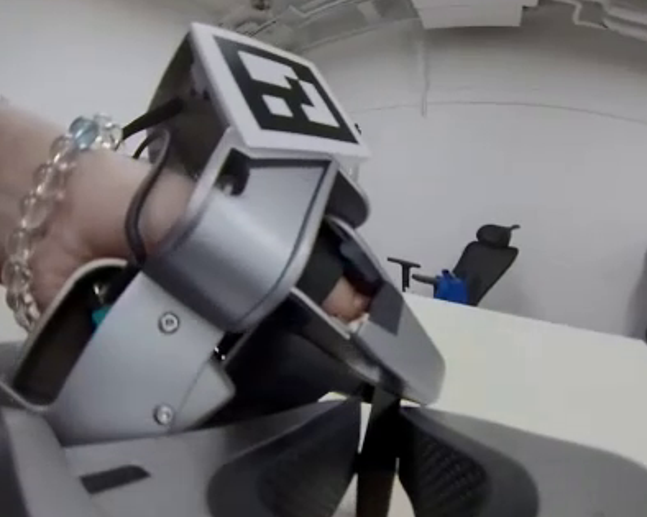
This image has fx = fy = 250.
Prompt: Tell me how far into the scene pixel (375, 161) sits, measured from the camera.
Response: 2.32 m

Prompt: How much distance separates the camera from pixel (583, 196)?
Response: 1.27 m

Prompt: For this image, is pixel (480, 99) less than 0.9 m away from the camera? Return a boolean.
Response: false

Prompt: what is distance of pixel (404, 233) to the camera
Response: 2.21 m

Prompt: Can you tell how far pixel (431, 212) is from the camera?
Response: 2.05 m

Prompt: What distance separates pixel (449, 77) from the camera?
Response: 1.82 m

